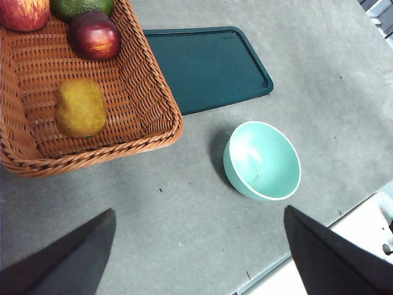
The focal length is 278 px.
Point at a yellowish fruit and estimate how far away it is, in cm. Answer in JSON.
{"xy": [80, 107], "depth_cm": 30.6}
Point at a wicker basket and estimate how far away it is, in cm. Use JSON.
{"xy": [154, 86], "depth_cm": 36.7}
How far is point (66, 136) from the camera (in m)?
0.335
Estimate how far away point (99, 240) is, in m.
0.105
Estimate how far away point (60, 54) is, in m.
0.376
